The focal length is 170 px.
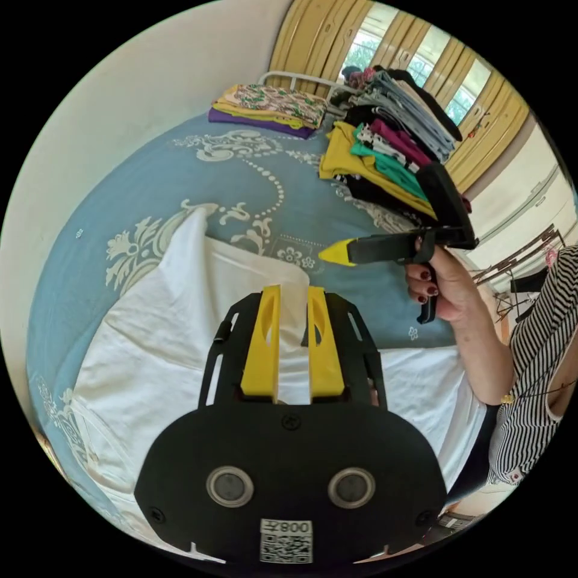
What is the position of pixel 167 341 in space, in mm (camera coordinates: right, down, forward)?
(-190, 75, 214)

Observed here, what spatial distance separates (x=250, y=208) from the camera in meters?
0.342

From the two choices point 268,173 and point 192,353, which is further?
point 268,173

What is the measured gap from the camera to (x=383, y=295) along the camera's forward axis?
12.98 inches

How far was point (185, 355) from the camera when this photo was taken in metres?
0.214

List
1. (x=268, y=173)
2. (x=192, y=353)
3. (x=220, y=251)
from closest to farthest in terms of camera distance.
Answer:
(x=192, y=353), (x=220, y=251), (x=268, y=173)

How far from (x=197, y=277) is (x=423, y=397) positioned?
525 millimetres

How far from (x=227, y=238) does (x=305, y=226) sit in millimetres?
167

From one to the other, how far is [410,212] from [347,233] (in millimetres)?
288

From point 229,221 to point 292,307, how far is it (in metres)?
0.220

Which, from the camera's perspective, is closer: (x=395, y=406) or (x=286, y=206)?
(x=395, y=406)

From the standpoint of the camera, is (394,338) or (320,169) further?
(320,169)

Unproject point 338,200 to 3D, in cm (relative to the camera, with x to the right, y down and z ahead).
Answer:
(12.9, -25.0, 40.9)

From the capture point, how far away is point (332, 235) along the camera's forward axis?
0.358m

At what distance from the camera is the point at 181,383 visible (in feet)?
0.653

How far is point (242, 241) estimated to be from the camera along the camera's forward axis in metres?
0.310

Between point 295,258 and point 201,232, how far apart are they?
0.187 m

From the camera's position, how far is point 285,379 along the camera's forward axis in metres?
0.236

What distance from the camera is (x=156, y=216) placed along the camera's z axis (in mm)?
286

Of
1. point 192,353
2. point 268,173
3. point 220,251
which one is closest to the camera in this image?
point 192,353

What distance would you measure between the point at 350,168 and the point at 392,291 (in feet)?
1.114

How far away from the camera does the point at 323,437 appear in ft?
0.138

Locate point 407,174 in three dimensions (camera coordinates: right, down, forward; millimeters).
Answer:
(328, -329, 332)
